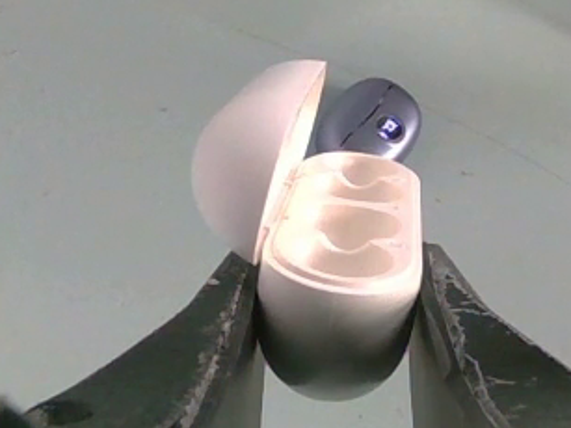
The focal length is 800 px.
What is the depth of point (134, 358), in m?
0.091
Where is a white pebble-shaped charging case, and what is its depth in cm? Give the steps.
Pixel: (317, 216)
Edges: (256, 78), (389, 373)
Size in pixels = sqrt((389 - 256)^2 + (373 - 78)^2) = 324 px
Physical size: about 5.1 cm
Depth = focal length * physical size / size in pixels = 800 * 5.1 / 324 = 12.6 cm
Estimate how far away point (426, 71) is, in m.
0.479
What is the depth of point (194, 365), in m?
0.088
